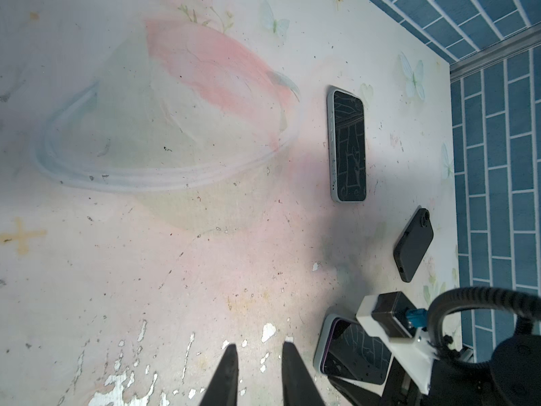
**Question:** Looking at this photo, is the spot at (333, 338) farther from the camera than the spot at (348, 61)? Return a boolean.
**Answer:** false

**Question:** Looking at this photo, is the spot at (255, 295) farther from the camera than the spot at (435, 32)? Return a boolean.
**Answer:** false

**Question:** Looking at this photo, is the spot at (348, 192) farther from the camera than the spot at (297, 371)? Return a boolean.
**Answer:** true

**Question:** distance camera the spot at (41, 333)
Give it in m. Leave out the unit.
**Answer:** 0.143

